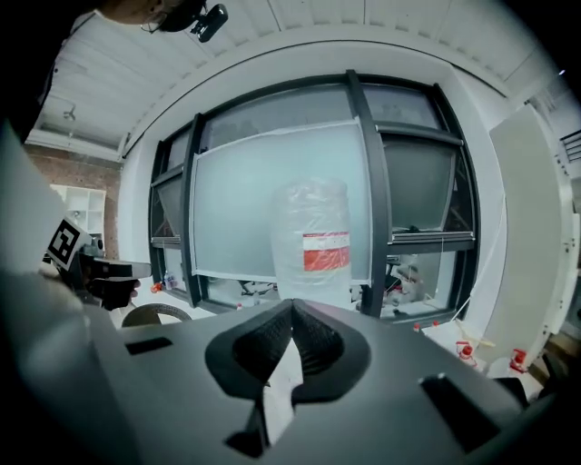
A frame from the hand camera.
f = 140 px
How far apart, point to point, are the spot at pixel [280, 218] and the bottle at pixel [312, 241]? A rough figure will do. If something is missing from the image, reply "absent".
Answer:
Estimated: 115 mm.
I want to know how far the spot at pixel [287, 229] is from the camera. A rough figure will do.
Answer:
I'd say 371 mm.
